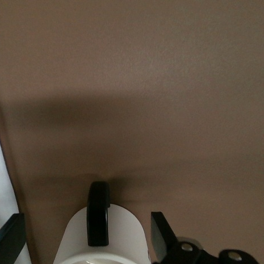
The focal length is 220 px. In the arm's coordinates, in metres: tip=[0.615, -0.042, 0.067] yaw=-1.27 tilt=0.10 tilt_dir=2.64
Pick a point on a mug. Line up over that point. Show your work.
Mug: at (117, 239)
Where the gripper would land: (89, 211)
Offset right in the image ≈ 0.022 m
Offset up in the image ≈ -0.030 m
Image right, in the arm's axes = (cos(yaw), sin(yaw)) = (cos(-1.27), sin(-1.27)) = (0.296, -0.955)
Image up, in the arm's axes = (-sin(yaw), cos(yaw)) = (0.955, 0.296)
Move = offset right * image right + offset up * image up = 0.022 * (0.296, -0.955) + (-0.030) * (0.955, 0.296) = (-0.022, -0.030) m
Target = tip + move = (0.615, -0.042) + (-0.022, -0.030) = (0.593, -0.072) m
Distance to move = sqrt((-0.022)^2 + (-0.030)^2) = 0.037 m
Lined up to begin with (within 0.02 m)? 0.037 >= 0.02, so no
